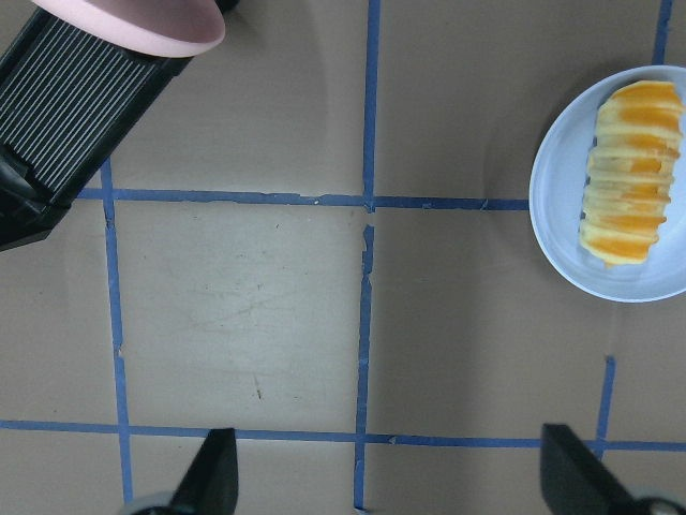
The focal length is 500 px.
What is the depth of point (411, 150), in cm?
44.1
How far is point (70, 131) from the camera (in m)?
0.416
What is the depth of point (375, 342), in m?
0.479
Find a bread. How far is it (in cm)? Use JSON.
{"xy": [628, 177], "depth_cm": 39.6}
